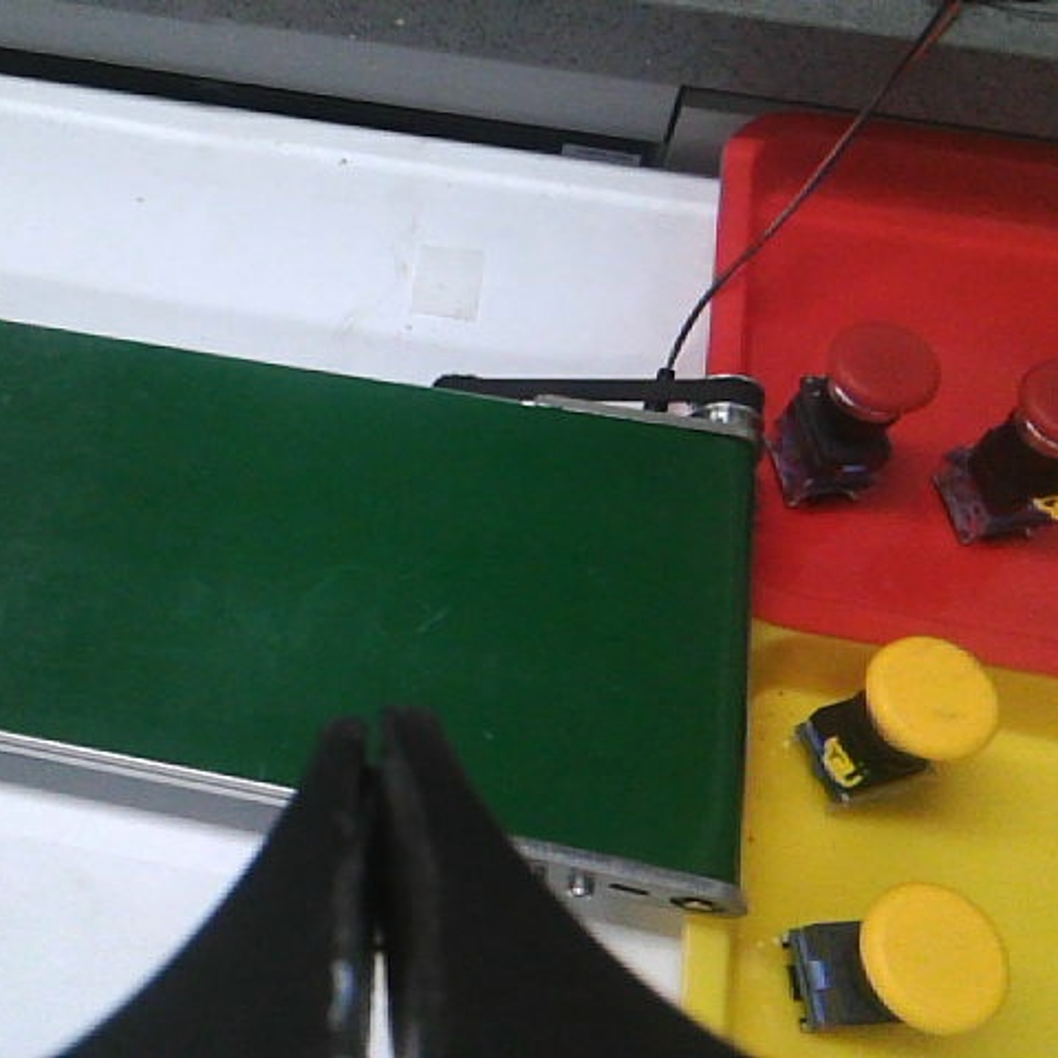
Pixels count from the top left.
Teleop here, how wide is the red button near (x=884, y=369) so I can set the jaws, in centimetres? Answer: around 3.6 centimetres
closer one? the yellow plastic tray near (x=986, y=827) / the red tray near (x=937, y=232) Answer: the yellow plastic tray
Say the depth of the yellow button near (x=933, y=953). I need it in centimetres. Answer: around 28.5 centimetres
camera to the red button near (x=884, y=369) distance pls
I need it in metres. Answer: around 0.372 metres
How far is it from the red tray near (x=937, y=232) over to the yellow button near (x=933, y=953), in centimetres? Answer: around 34.0 centimetres
